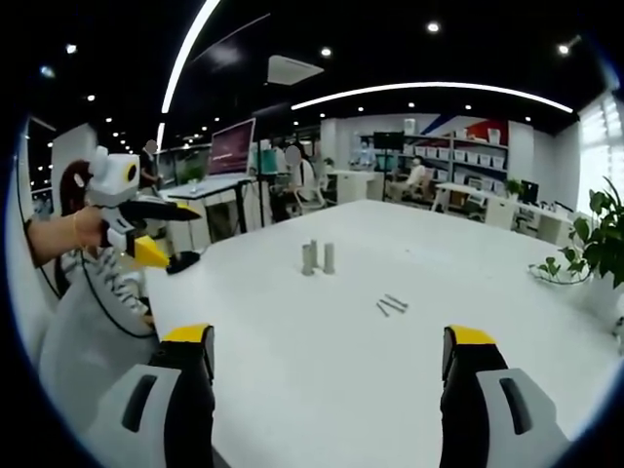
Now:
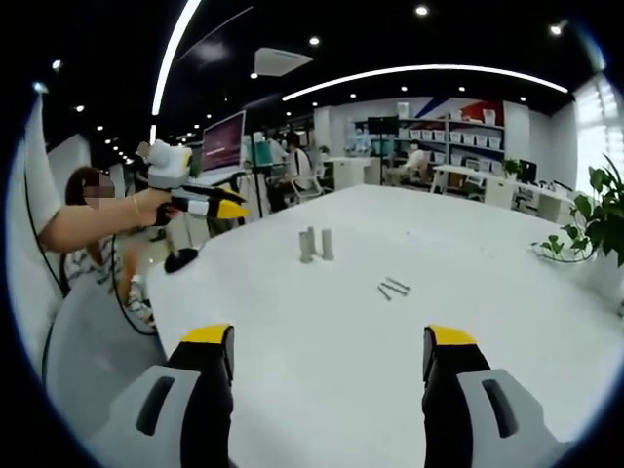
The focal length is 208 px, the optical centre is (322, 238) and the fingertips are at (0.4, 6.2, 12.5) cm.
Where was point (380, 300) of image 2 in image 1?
[379, 316]
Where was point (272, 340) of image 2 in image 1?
[269, 349]
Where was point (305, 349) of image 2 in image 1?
[303, 360]
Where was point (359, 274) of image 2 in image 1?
[359, 290]
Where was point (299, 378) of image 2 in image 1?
[295, 387]
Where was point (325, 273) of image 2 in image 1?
[326, 287]
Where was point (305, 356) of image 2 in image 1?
[302, 366]
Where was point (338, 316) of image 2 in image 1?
[338, 329]
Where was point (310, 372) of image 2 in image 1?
[307, 382]
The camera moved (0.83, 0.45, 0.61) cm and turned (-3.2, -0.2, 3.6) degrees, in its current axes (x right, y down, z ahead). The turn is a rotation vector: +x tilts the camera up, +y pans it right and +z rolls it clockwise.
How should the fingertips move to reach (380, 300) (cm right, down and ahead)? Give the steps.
Match in image 1: (379, 316)
Lens distortion: small
Without the rotation = (379, 316) rotated by (3.2, 0.2, -3.6) degrees = (383, 299)
Parallax in x = 383 - 380 = 3 px, too small to triangulate
Depth ≈ 30.9 cm
Right of the camera ≈ 9.3 cm
Down from the camera ≈ 9.8 cm
From the fingertips = (right, down, depth) - fingertips = (9.3, 9.8, 30.9) - (0.4, 6.2, 12.5) = (8.9, 3.6, 18.4) cm
Would the fingertips close on that exact spot? no
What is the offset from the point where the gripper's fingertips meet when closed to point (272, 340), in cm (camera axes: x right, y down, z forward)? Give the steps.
Match in image 1: (269, 349)
Lens distortion: too large to triangulate
Depth ≈ 24.7 cm
Right of the camera ≈ -6.6 cm
Down from the camera ≈ 13.7 cm
From the fingertips = (right, down, depth) - fingertips = (-6.6, 13.7, 24.7) - (0.4, 6.2, 12.5) = (-7.0, 7.5, 12.2) cm
Would the fingertips close on that exact spot? no
